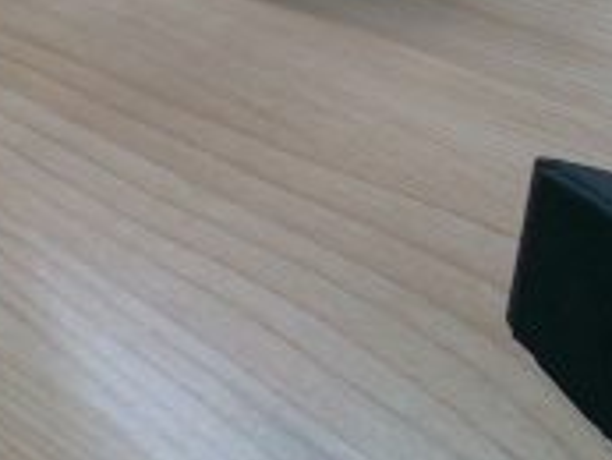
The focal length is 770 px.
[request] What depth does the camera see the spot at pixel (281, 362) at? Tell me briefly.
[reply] 15.8 cm.
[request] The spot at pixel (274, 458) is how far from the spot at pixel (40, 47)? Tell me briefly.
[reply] Looks like 15.9 cm.
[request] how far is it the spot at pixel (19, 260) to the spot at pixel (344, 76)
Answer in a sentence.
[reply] It's about 10.4 cm.
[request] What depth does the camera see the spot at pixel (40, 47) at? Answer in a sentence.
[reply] That's 23.8 cm.
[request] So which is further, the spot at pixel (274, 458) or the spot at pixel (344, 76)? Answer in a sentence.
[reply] The spot at pixel (344, 76) lies farther out.
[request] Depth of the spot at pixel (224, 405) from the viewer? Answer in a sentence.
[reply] The camera is 15.1 cm from the spot at pixel (224, 405).
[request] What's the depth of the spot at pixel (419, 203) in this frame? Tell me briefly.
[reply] 18.7 cm, roughly.
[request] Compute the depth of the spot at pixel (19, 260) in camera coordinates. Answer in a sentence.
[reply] The depth is 17.6 cm.
